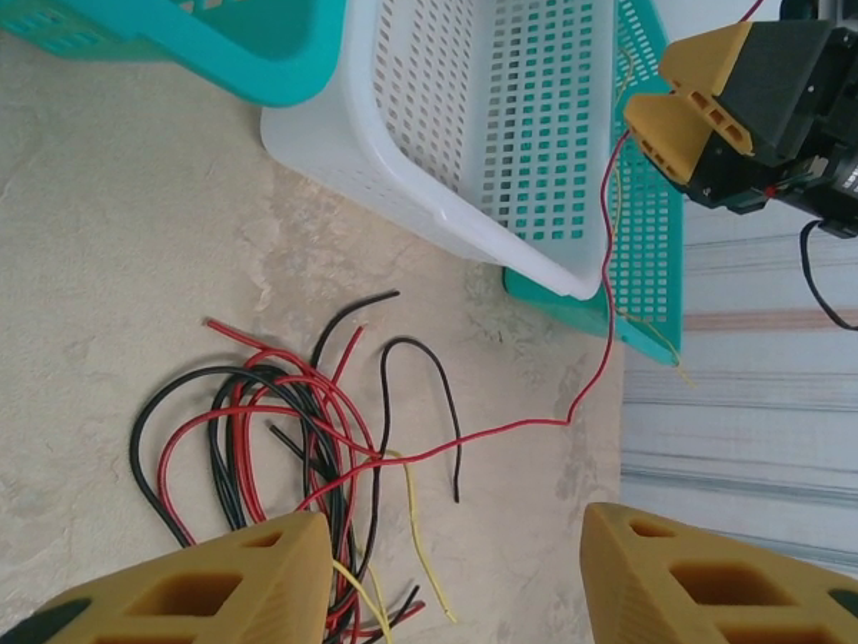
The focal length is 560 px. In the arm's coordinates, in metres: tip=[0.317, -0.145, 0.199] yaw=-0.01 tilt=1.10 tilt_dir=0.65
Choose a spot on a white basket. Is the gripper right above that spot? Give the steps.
White basket: at (459, 122)
Going straight down, the gripper lands at: (9, 458)
Offset right in the image ≈ 0.267 m
Offset up in the image ≈ 0.234 m
Image right, in the arm's axes = (cos(yaw), sin(yaw)) = (cos(-0.01), sin(-0.01)) = (1.000, -0.010)
Image up, in the arm's axes = (-sin(yaw), cos(yaw)) = (0.010, 1.000)
Move = offset right × image right + offset up × image up = 0.267 × (1.000, -0.010) + 0.234 × (0.010, 1.000) = (0.269, 0.231) m
Goal = tip + move = (0.317, -0.145) + (0.269, 0.231) = (0.586, 0.086) m
Distance to move = √(0.269² + 0.231²) = 0.355 m
Lined up (within 0.02 m)? 0.355 ≥ 0.02, so no
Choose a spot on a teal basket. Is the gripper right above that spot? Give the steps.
Teal basket: at (266, 43)
Going straight down, the gripper lands at: (9, 458)
Offset right in the image ≈ 0.027 m
Offset up in the image ≈ 0.136 m
Image right, in the arm's axes = (cos(yaw), sin(yaw)) = (cos(-0.01), sin(-0.01)) = (1.000, -0.010)
Image up, in the arm's axes = (-sin(yaw), cos(yaw)) = (0.010, 1.000)
Move = offset right × image right + offset up × image up = 0.027 × (1.000, -0.010) + 0.136 × (0.010, 1.000) = (0.028, 0.136) m
Goal = tip + move = (0.317, -0.145) + (0.028, 0.136) = (0.345, -0.009) m
Distance to move = √(0.028² + 0.136²) = 0.139 m
Lined up (within 0.02 m)? 0.139 ≥ 0.02, so no
